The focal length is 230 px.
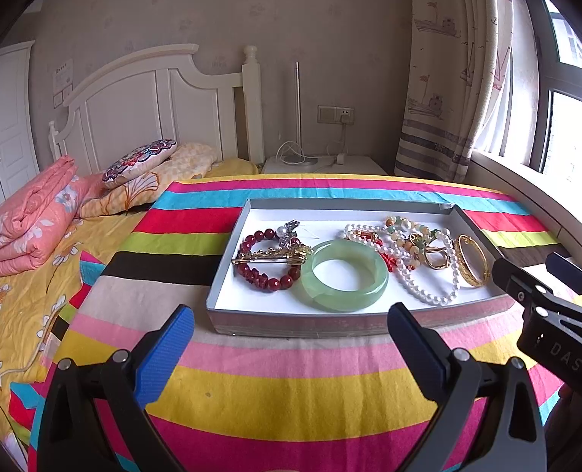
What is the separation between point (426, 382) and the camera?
62mm

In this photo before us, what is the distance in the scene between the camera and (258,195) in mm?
374

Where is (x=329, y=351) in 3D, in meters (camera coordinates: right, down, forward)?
(0.028, 0.083, 0.153)

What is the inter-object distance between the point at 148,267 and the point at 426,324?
28.1 cm

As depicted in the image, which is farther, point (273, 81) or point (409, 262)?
point (273, 81)

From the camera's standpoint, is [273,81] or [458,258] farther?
[273,81]

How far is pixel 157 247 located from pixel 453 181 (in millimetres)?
790

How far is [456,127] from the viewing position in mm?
620

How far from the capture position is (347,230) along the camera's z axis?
257 millimetres

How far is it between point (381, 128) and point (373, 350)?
3.723 ft

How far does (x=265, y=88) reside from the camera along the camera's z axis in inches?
36.30

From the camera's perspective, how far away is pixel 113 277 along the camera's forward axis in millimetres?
215

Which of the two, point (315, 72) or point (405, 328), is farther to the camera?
point (315, 72)

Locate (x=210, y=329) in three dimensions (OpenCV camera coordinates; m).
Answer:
(-0.064, 0.075, 0.169)

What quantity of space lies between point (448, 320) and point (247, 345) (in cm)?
16.3

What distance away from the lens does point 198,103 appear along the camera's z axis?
92.1 cm

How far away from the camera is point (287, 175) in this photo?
1.437 feet
